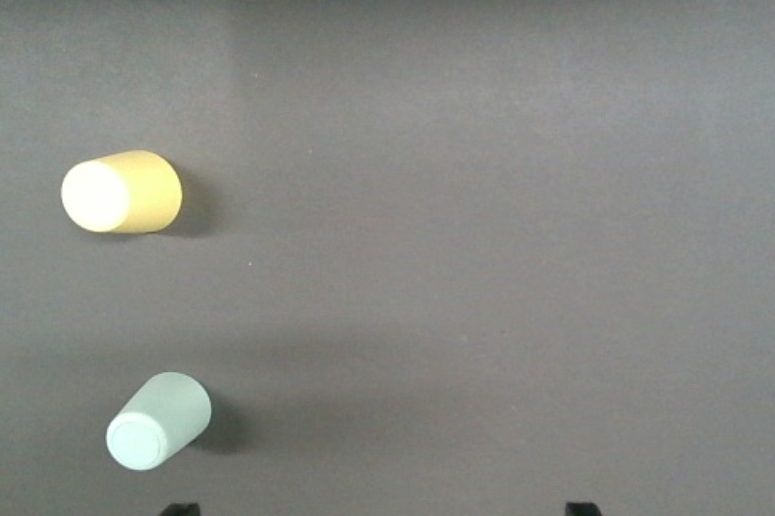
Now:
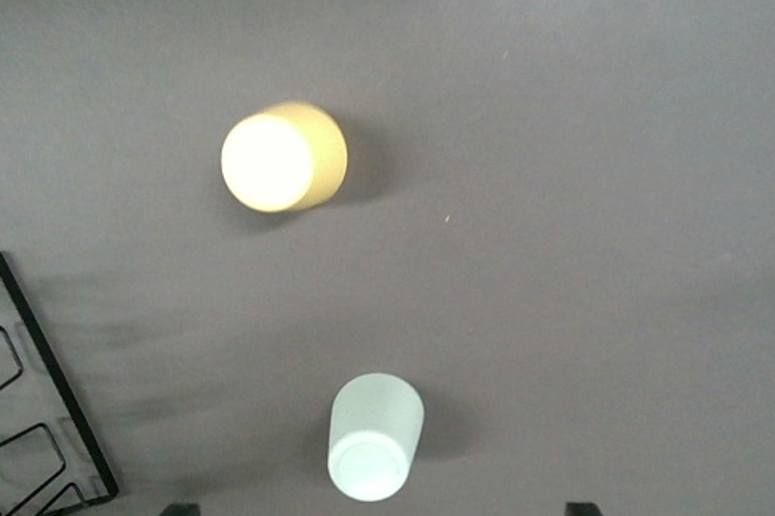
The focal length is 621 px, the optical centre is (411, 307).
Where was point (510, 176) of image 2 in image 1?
[304, 241]
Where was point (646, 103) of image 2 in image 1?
[414, 208]
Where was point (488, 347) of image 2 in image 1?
[270, 370]
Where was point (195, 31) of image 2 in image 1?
[80, 81]
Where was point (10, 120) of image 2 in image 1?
out of view
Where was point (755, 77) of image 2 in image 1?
[498, 207]
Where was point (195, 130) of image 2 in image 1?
[67, 154]
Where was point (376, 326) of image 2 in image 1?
[184, 335]
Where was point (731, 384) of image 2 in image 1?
[458, 440]
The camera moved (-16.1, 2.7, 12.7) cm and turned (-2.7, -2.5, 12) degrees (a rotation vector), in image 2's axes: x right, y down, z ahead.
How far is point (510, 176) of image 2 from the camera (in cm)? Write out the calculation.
In image 1: (304, 241)
Lens distortion: small
Without the rotation = (304, 241) rotated by (2.7, 2.5, -12) degrees = (317, 233)
Disparity in x = 317 − 510 = -193 px
Pixels from centre = 317 − 411 = -94 px
Depth = (focal length × move right − pixels from centre × move ahead) ÷ disparity = (621 × (-16.1) − (-94) × 12.7) ÷ (-193) = (-9998.1 − (-1193.8)) ÷ (-193) = -8804.3 ÷ (-193) = 45.6 cm
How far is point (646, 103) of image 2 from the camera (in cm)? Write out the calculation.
In image 1: (414, 208)
Lens distortion: small
Without the rotation = (414, 208) rotated by (2.7, 2.5, -12) degrees = (417, 177)
Disparity in x = 417 − 646 = -229 px
Pixels from centre = 417 − 411 = 6 px
Depth = (focal length × move right − pixels from centre × move ahead) ÷ disparity = (621 × (-16.1) − 6 × 12.7) ÷ (-229) = (-9998.1 − 76.2) ÷ (-229) = -10074.3 ÷ (-229) = 44.0 cm
